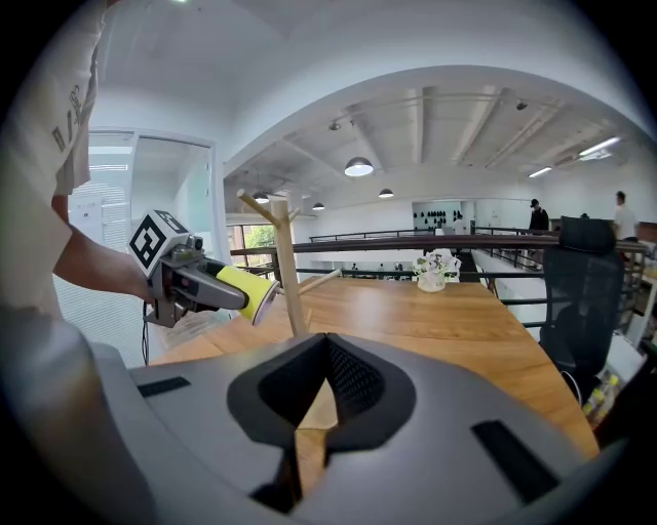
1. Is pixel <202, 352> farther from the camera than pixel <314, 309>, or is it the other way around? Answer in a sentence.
Pixel <314, 309> is further away.
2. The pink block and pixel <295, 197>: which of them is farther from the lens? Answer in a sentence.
No pink block in view, so I can't say.
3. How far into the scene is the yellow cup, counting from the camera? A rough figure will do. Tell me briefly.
Approximately 19 centimetres.
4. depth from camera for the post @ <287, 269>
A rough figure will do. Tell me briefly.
Looks like 20 centimetres.
